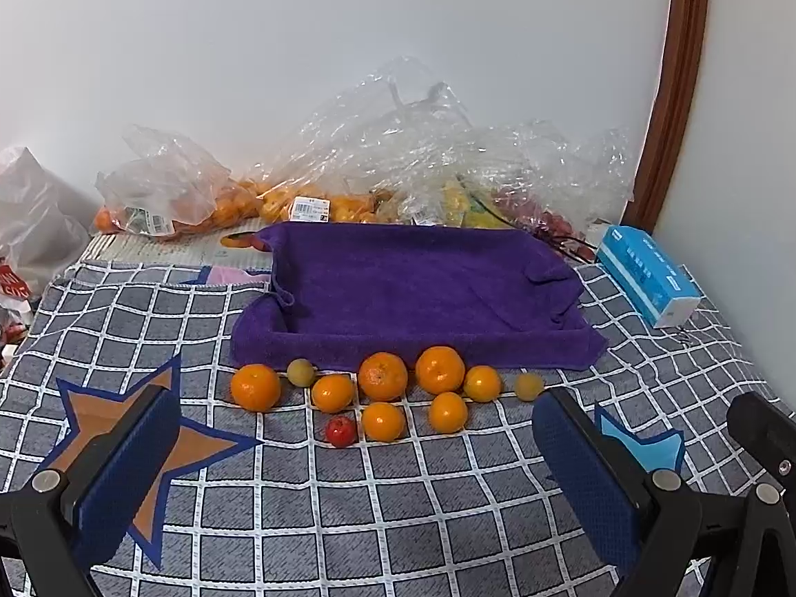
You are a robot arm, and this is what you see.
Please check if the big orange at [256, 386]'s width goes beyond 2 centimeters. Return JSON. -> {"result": true}
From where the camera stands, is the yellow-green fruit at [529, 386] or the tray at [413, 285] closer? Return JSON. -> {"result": "yellow-green fruit"}
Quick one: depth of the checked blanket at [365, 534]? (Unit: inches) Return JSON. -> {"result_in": 9.6}
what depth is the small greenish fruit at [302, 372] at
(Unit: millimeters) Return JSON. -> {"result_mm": 352}
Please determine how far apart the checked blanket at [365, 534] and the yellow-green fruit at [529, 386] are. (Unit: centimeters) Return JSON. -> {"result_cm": 20.1}
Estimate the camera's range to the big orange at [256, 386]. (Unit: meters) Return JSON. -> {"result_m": 0.325}
